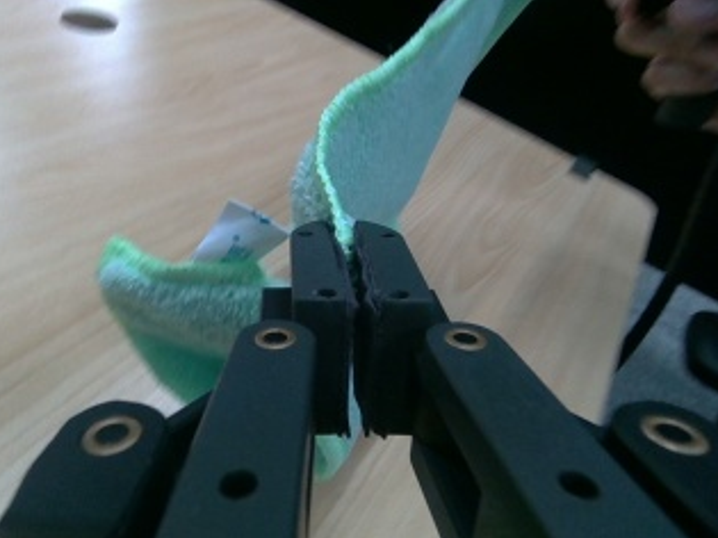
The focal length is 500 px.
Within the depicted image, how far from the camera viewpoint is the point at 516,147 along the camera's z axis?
503 millimetres

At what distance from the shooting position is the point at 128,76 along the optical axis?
38.7 cm

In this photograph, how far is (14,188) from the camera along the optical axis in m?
0.263

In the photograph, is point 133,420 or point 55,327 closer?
point 133,420

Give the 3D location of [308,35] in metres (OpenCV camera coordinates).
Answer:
(-0.058, -0.268, 0.564)

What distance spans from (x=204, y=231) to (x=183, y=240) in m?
0.015

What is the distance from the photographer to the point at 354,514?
7.84 inches

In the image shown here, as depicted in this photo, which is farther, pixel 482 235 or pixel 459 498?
pixel 482 235

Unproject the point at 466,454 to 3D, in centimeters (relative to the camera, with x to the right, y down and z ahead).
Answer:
(1.3, 2.3, 6.2)

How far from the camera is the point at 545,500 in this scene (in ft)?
0.162

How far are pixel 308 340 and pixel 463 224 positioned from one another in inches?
12.40

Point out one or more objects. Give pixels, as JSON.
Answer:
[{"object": "white label", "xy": [233, 233]}]

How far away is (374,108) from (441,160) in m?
0.305

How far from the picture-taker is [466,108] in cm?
53.8

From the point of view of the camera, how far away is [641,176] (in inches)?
47.62

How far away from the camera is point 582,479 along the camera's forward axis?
5.3 centimetres

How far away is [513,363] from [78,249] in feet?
0.804

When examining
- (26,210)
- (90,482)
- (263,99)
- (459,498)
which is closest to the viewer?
(90,482)
